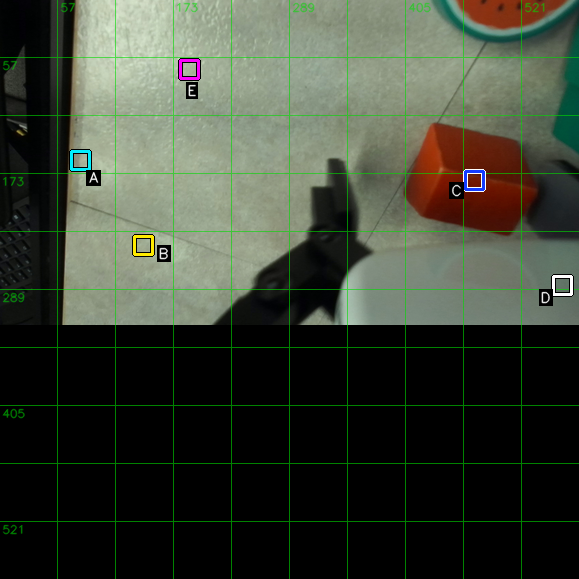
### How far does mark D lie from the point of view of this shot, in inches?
2.8 in.

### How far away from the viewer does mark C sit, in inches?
5.4 in.

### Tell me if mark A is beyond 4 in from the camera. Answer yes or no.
Yes.

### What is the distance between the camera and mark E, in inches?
6.4 in.

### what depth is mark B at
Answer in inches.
8.6 in.

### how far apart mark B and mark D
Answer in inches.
8.3 in.

